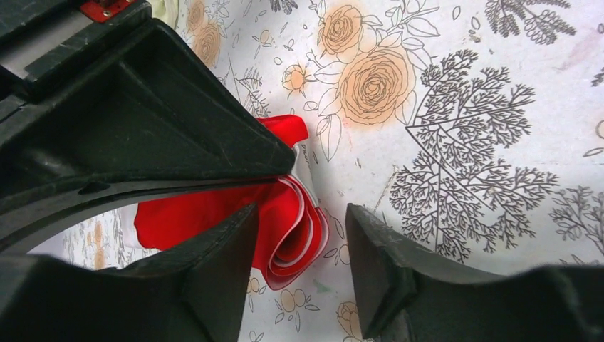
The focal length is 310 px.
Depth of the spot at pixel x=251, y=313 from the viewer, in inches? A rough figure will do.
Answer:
8in, roughly.
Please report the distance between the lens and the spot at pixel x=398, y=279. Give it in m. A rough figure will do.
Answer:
Roughly 0.06m.
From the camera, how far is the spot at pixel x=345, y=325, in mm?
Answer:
The camera is 153mm from the spot at pixel x=345, y=325.
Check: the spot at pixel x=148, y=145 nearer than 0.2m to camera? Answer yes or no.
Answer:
yes
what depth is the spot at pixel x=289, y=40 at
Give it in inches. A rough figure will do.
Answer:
Roughly 8in from the viewpoint.
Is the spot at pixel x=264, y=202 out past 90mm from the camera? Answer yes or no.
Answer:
yes
